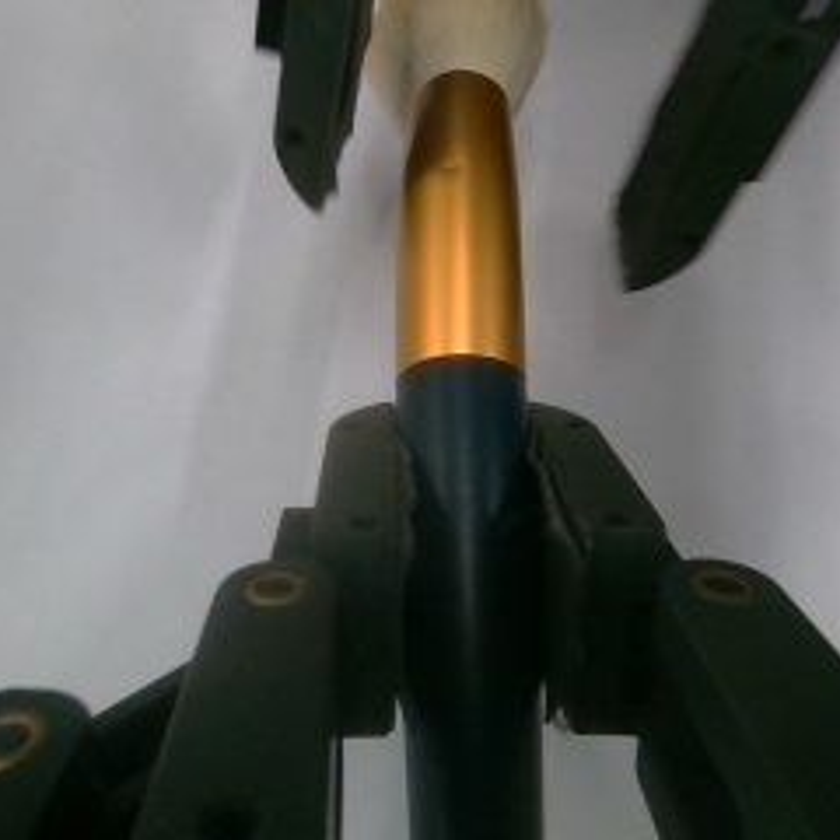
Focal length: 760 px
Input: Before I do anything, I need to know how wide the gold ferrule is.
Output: I'd estimate 14mm.
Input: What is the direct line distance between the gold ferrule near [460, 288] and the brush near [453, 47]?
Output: I'd say 37mm.
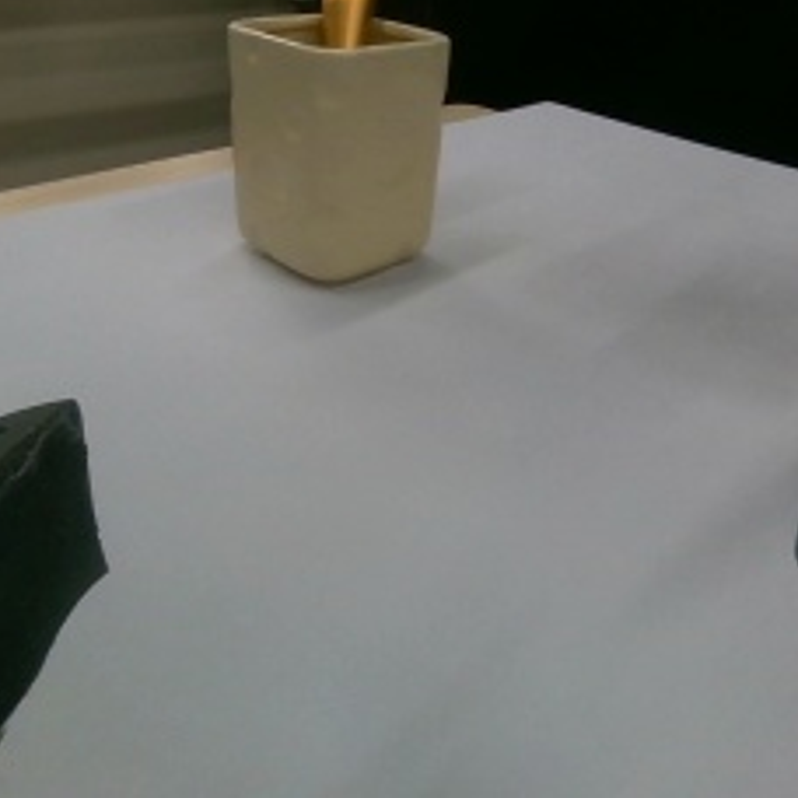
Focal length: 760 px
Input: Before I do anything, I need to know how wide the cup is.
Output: I'd estimate 96mm.
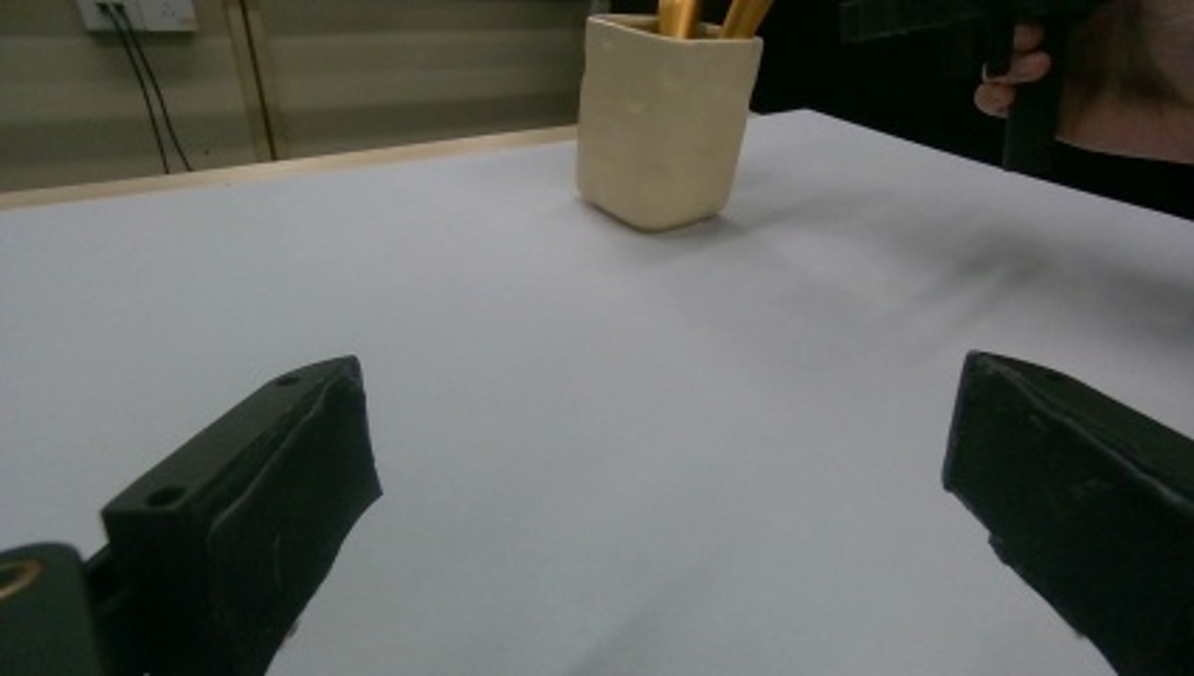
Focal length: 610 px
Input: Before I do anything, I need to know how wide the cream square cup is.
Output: I'd estimate 96mm.
